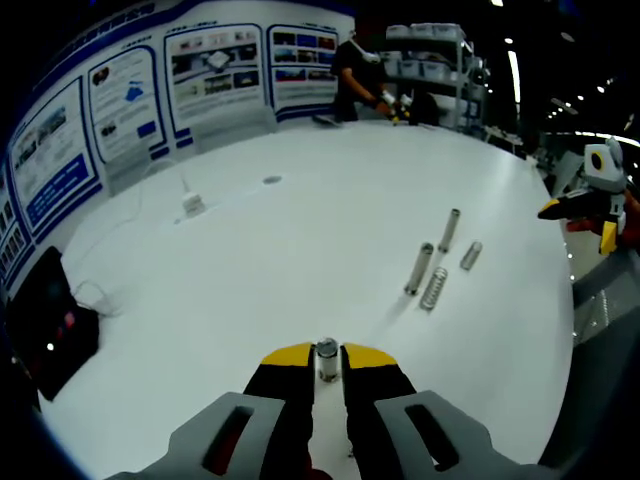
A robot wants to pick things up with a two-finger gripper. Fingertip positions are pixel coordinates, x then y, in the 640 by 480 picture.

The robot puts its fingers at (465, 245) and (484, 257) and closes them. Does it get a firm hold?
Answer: Yes

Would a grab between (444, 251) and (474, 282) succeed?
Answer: No

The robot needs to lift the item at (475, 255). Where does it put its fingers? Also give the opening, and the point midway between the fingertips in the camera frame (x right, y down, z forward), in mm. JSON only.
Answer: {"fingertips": [[461, 252], [480, 263]], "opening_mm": 31, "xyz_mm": [188, 17, 222]}

